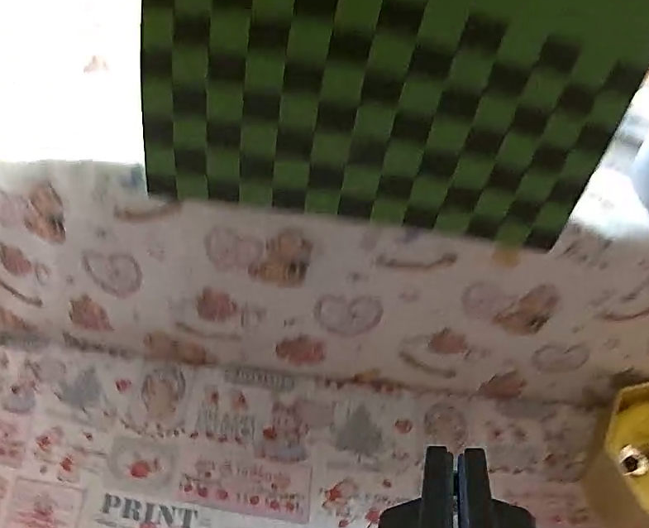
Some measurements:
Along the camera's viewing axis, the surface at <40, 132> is 9.2 in out.
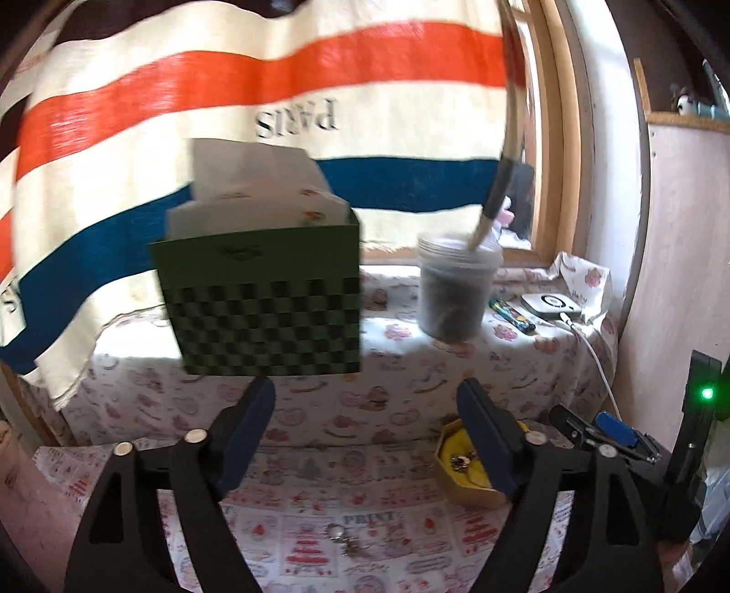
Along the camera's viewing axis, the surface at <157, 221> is 7.8 in out.
